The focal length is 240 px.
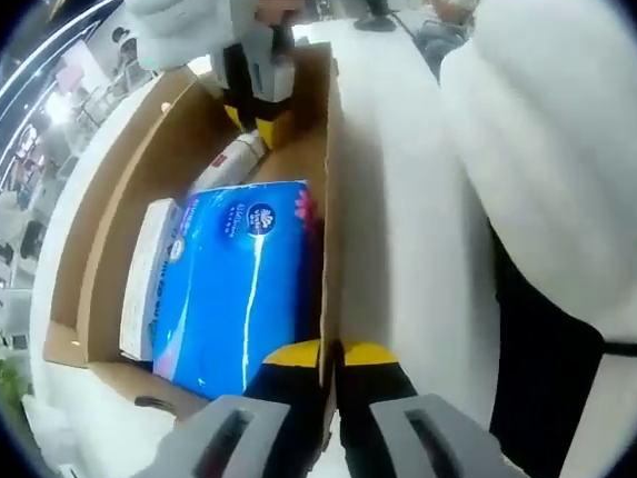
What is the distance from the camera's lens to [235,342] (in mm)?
106

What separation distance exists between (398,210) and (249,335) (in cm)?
14.7

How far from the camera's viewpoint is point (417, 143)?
212 millimetres

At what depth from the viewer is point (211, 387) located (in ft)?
0.322

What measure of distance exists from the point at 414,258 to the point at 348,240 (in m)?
0.053

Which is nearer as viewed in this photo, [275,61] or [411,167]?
[275,61]

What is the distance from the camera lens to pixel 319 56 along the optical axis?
0.178 metres

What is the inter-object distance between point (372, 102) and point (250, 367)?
0.291 m

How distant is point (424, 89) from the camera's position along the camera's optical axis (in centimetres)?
25.1

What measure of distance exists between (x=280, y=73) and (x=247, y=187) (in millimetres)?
88

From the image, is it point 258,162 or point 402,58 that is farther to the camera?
point 402,58

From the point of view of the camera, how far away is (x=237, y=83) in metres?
0.170

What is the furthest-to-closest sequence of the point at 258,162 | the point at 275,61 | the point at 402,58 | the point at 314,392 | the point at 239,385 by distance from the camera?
the point at 402,58
the point at 258,162
the point at 275,61
the point at 239,385
the point at 314,392

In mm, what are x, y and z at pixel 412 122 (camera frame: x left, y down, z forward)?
(-105, -130, 226)

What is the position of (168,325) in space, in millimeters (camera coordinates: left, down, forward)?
(92, 52, 116)

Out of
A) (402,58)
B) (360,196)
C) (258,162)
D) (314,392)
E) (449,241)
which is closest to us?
(314,392)

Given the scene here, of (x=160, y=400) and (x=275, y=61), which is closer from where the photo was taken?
(x=160, y=400)

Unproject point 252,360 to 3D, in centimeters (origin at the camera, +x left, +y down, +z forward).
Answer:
(3.3, 6.0, 10.2)

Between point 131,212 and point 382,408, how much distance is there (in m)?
0.190

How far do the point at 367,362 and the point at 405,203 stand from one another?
143 mm

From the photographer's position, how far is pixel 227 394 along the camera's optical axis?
9.6 cm

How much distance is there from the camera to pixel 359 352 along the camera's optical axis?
8.9 centimetres

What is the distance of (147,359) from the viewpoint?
11.0 cm
